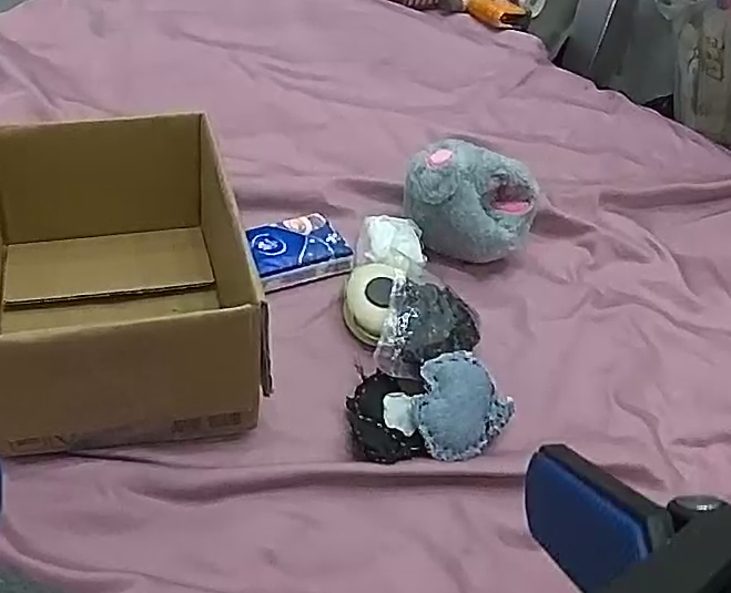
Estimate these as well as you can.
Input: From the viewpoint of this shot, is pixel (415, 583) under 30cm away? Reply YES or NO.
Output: NO
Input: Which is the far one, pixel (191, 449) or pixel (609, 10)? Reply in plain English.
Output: Pixel (609, 10) is farther.
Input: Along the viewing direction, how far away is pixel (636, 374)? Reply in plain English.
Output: Somewhere near 52.9cm.
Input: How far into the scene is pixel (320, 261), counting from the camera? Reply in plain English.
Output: Roughly 52.3cm.
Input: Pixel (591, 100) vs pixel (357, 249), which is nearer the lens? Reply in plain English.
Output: Pixel (357, 249) is in front.
